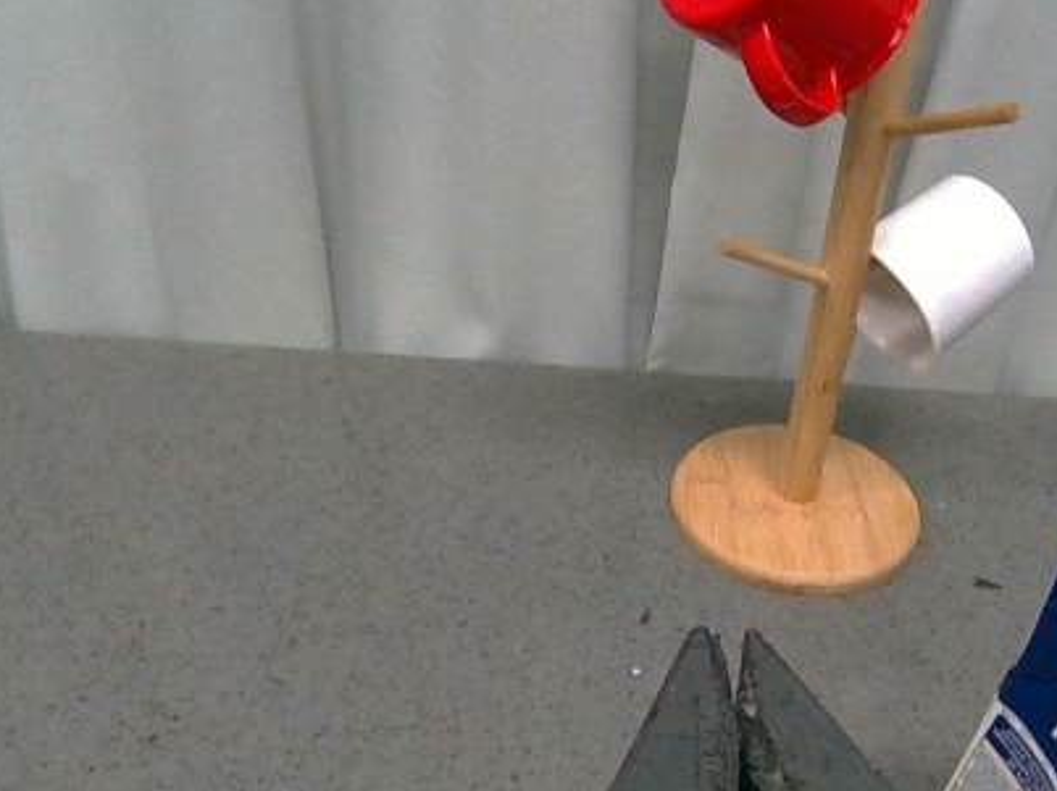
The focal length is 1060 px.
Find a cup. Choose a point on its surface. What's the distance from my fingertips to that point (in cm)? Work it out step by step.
Where the fingertips would meet: at (722, 668), depth ≈ 10.2 cm
Cup: at (950, 250), depth ≈ 46.6 cm
Forward = object depth − fingertip depth = 46.6 − 10.2 = 36.4 cm
Right of the fingertips ≈ 13.9 cm
Down from the fingertips ≈ -11.9 cm
Distance = √(forward² + right² + down²) = √(36.4² + 13.9² + (-11.9)²) = 40.7 cm
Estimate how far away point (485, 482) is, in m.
0.56
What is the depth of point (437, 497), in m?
0.55
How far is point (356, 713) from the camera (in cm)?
43.1
